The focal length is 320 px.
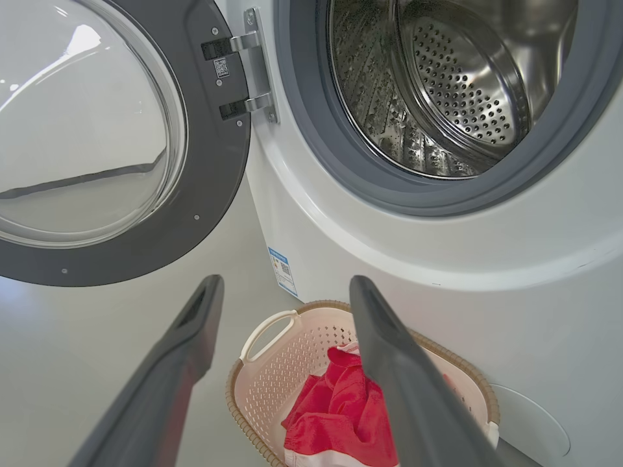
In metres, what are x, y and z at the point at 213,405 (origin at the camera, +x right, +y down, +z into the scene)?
(-0.151, 0.271, 0.478)

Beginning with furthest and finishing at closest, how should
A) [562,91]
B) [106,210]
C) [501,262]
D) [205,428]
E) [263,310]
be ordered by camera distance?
[263,310] > [205,428] > [106,210] > [501,262] > [562,91]

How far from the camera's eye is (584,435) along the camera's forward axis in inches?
11.47

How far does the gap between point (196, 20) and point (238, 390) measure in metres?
0.438

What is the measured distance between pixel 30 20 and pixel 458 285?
488mm

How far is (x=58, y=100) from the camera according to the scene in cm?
29.4

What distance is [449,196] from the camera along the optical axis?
29.9cm

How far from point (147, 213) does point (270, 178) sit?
0.182m

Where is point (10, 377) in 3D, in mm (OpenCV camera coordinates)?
(-608, 294, 556)

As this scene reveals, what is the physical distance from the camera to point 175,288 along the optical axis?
73.7cm

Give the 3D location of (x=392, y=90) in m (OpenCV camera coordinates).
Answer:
(0.140, -0.245, 0.554)

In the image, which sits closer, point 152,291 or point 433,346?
point 433,346

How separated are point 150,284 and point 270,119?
56.2 cm

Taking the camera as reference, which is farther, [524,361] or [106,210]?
[106,210]

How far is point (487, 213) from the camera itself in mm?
284

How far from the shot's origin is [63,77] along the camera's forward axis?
28.9 centimetres

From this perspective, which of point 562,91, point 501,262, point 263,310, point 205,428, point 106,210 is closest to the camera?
point 562,91

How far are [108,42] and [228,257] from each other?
58.4cm

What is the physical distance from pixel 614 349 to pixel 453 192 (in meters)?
0.160

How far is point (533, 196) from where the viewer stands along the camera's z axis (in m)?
0.251

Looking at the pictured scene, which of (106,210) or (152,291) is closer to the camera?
(106,210)

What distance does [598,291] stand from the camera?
23.1 cm

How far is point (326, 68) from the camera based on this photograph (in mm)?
396
